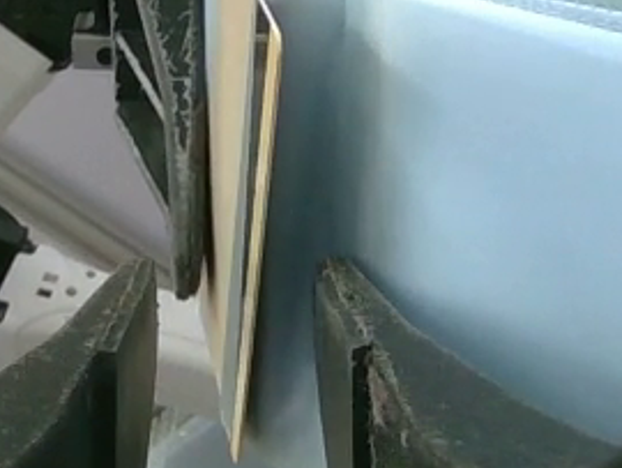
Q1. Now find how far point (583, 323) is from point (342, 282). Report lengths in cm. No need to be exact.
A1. 3 cm

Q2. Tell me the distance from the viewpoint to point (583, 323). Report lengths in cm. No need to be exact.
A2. 10 cm

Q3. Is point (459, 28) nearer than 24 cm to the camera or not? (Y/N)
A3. Y

